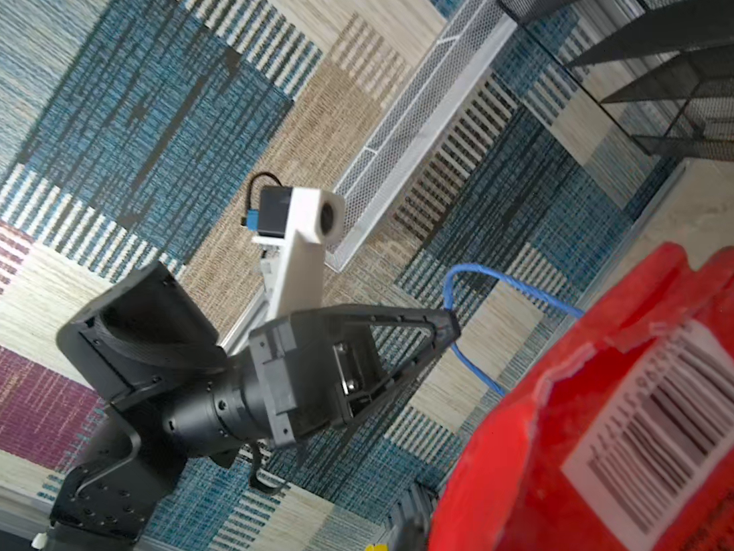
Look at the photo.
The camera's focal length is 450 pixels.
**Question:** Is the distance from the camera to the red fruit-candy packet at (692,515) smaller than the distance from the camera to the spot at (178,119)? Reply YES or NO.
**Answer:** YES

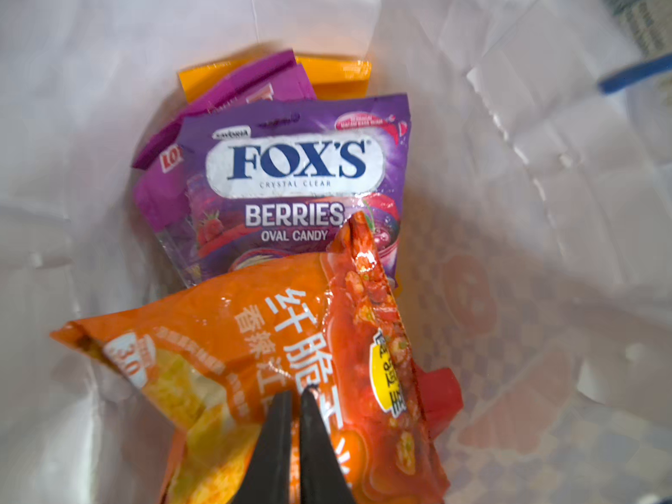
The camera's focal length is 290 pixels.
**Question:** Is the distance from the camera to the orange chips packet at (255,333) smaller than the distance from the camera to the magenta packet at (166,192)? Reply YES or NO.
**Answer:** YES

